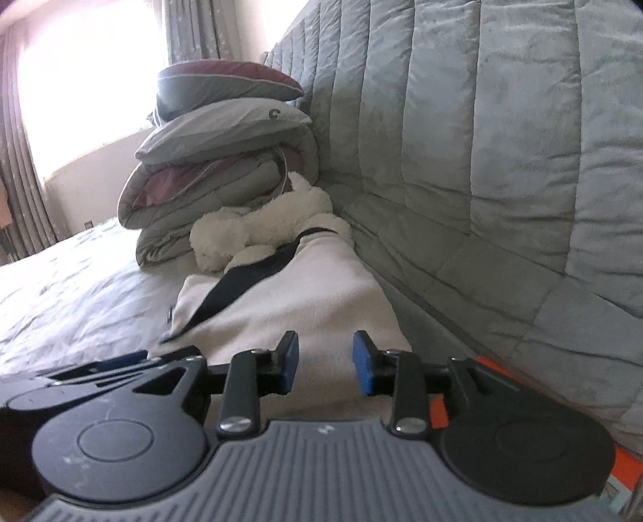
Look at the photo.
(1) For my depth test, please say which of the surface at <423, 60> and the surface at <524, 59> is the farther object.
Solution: surface at <423, 60>
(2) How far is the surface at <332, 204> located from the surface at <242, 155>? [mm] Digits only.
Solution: 275
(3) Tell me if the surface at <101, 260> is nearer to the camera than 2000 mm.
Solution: yep
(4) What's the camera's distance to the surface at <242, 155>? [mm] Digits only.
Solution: 684
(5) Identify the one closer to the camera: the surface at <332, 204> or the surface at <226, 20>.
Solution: surface at <332, 204>
